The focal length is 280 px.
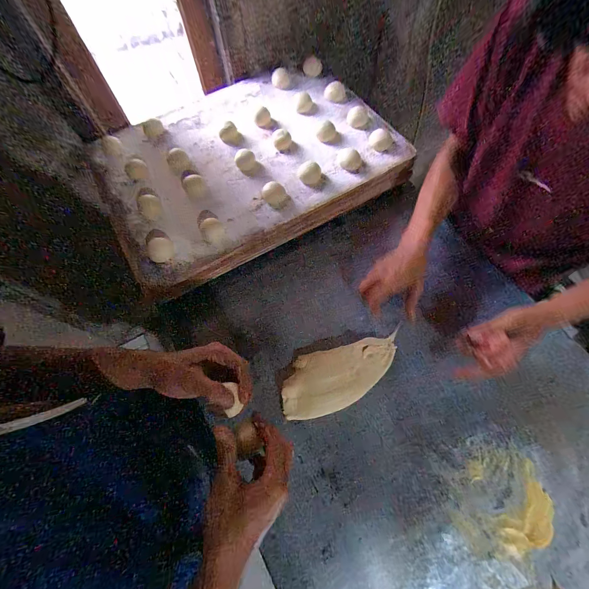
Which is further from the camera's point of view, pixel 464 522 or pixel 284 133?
pixel 284 133

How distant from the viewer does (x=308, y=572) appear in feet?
1.248

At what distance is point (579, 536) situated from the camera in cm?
39.7

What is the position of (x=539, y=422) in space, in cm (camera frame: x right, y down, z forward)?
(39.0, 20.3, 44.8)

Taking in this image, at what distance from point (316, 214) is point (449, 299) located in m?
0.302

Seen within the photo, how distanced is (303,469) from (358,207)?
1.650 feet

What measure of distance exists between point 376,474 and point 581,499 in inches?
11.73

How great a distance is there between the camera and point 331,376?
46.2 cm

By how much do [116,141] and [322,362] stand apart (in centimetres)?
64.3

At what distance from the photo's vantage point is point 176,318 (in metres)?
0.512

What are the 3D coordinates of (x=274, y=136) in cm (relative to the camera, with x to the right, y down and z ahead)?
(-4.5, -34.6, 61.7)

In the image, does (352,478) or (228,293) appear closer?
(352,478)

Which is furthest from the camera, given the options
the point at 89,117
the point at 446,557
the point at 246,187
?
the point at 89,117

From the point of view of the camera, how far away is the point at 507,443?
44.0cm

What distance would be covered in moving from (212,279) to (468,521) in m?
0.549

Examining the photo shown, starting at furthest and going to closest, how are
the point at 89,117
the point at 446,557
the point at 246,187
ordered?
the point at 89,117, the point at 246,187, the point at 446,557

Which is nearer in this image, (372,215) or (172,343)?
(172,343)

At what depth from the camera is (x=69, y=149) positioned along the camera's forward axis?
602 millimetres

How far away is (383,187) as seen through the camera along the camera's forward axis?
1.996ft

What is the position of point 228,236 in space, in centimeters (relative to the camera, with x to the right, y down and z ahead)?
(-12.4, -10.9, 52.7)

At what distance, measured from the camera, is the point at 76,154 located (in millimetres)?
604

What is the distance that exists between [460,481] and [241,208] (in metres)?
0.583

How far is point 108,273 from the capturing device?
47.8 cm
